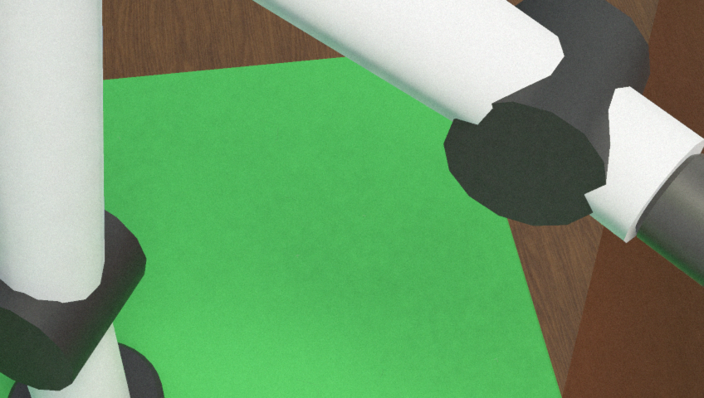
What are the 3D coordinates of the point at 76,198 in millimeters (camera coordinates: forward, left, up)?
(631, 140, 0)

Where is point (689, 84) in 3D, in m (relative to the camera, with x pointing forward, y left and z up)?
(1.080, -0.294, 0.100)

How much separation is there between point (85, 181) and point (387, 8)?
0.196 metres

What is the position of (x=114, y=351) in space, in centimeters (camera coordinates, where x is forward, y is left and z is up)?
(78.0, 14.9, -9.7)

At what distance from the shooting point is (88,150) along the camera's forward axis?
612 mm

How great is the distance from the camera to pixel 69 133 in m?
0.590

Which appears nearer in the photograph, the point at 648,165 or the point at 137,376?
the point at 648,165

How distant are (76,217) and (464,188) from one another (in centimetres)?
20.2

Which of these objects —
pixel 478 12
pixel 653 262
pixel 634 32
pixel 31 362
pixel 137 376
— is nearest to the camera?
pixel 478 12

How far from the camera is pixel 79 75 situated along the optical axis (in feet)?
1.850

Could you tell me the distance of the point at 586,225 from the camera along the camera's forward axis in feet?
6.670

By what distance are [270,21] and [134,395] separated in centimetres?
160.7

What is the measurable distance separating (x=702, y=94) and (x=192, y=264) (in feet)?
1.493

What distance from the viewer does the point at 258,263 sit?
952 mm

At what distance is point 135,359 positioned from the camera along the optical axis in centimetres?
85.1

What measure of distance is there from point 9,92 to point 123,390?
1.005ft

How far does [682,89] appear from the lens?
109.8 centimetres

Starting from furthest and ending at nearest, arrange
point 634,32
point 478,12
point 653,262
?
point 653,262
point 634,32
point 478,12

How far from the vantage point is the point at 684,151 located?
1.865 feet

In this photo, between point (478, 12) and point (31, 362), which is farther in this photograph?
point (31, 362)

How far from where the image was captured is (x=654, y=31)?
45.27 inches

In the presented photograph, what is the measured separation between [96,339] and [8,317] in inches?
2.29

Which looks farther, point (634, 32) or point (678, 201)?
point (634, 32)
